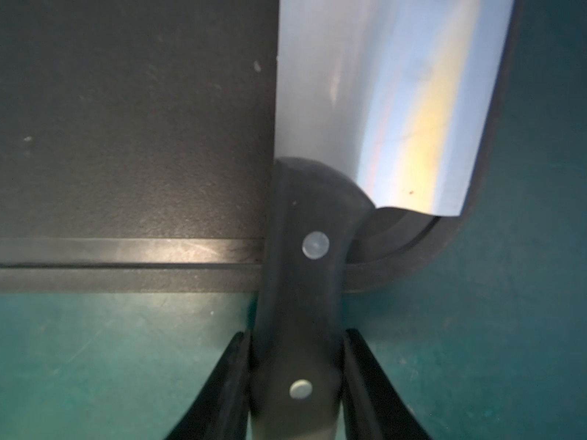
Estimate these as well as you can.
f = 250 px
Of the two, the spot at (124, 385) and the spot at (284, 350), which is closest to the camera? Reply in plain English.
The spot at (284, 350) is closer.
Could you estimate how far the spot at (186, 38) is from the camera? Reply in plain English.
The camera is 7.1 centimeters from the spot at (186, 38).
Please estimate how far the spot at (72, 24) lies from the spot at (284, 350). Reply in plain English.
roughly 10.8 centimeters
need distance the spot at (66, 346) to the spot at (223, 18)
Reply in plain English.
My estimate is 12.7 centimeters.
